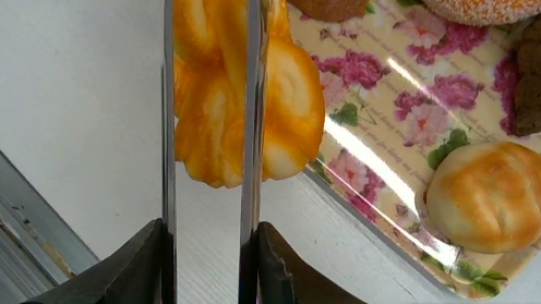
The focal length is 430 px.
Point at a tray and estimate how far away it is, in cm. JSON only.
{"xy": [419, 84], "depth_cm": 32.6}
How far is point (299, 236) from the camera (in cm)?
33.2
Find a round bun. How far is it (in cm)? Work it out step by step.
Pixel: (494, 193)
Edge pixels: (490, 142), (497, 252)
Span in the image = sqrt((497 - 490)**2 + (252 - 142)**2) = 110 px
Physical span ~ 7.3 cm
Depth = focal length * physical span / span in the image = 430 * 7.3 / 110 = 28.5 cm
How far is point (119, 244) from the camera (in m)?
0.349
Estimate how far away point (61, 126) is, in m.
0.363
